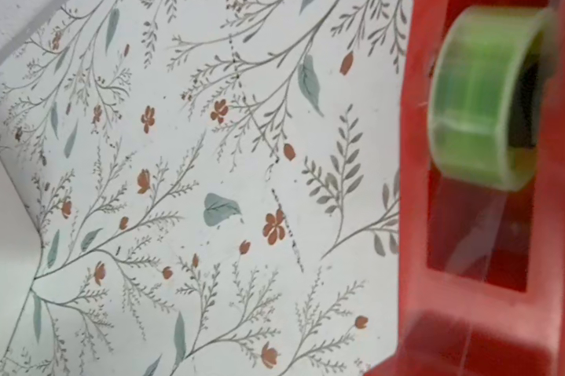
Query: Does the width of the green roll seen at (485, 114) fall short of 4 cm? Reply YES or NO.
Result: YES
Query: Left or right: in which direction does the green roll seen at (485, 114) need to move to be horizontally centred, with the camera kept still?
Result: left
